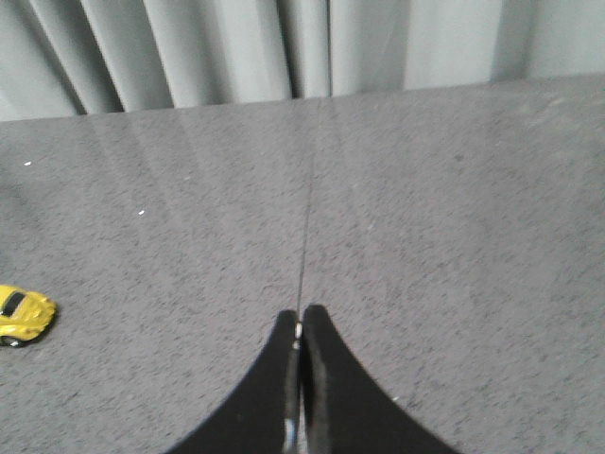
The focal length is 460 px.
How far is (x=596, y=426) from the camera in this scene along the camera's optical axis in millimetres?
290

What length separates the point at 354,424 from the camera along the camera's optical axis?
66 mm

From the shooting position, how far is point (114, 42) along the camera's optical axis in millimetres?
685

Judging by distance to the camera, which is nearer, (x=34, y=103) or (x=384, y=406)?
(x=384, y=406)

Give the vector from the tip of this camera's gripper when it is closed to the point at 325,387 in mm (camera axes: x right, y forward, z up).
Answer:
(1, -38, 3)

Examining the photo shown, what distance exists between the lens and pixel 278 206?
503mm

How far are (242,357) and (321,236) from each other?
14.6 centimetres

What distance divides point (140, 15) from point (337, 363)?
0.717 m

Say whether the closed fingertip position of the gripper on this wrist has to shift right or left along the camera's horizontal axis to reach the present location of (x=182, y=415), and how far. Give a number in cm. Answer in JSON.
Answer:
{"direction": "left", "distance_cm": 8.5}

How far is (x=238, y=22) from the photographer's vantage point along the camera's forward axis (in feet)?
2.114

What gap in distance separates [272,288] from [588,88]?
1.669 ft

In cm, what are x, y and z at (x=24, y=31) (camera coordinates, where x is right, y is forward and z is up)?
(-39.8, 67.8, 26.6)

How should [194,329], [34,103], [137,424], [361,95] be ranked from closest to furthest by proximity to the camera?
[137,424] → [194,329] → [361,95] → [34,103]

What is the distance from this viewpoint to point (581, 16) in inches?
24.83

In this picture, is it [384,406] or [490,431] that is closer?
[384,406]

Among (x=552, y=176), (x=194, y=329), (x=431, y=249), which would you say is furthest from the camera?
(x=552, y=176)

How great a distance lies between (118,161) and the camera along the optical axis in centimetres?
62.5

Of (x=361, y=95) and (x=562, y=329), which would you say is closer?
(x=562, y=329)

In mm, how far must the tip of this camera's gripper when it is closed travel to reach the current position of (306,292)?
289

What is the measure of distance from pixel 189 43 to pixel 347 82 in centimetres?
23.6

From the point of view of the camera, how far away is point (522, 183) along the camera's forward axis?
1.580ft

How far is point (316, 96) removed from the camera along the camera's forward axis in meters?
0.702

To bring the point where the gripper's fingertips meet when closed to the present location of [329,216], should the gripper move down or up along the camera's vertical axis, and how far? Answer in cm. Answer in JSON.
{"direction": "up", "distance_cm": 3.2}

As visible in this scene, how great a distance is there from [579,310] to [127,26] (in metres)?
0.664

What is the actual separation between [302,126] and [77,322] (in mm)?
370

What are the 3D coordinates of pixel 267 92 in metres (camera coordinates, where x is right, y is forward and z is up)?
(-0.049, 0.703, 0.186)

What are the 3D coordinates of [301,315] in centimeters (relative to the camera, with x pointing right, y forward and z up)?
(0.1, 35.4, -7.6)
